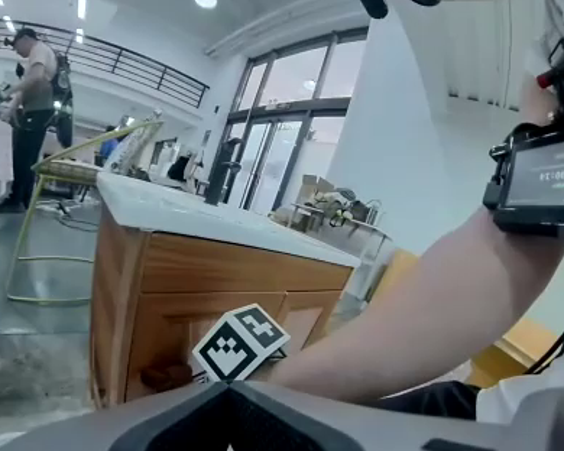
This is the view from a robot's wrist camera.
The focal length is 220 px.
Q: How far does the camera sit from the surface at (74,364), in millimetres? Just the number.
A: 394
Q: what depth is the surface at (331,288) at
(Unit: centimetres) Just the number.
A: 56.7
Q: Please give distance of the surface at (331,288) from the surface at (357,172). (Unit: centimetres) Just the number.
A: 274.1
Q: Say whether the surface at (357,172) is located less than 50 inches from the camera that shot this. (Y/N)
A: N
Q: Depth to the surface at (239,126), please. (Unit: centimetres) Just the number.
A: 528.0
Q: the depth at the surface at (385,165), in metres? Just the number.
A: 2.819
